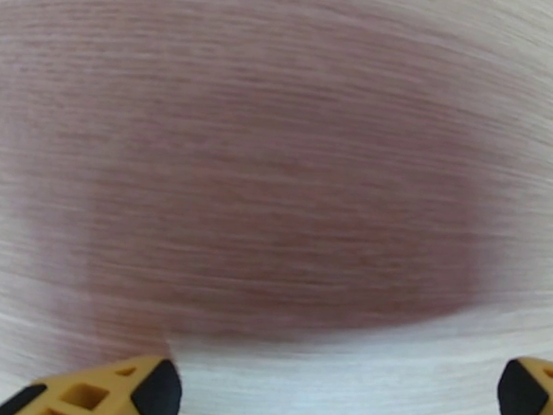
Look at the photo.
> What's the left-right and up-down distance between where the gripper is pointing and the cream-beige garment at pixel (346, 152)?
0.1 cm to the right and 5.0 cm up
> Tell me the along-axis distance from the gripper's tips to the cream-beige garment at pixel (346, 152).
2.7 cm
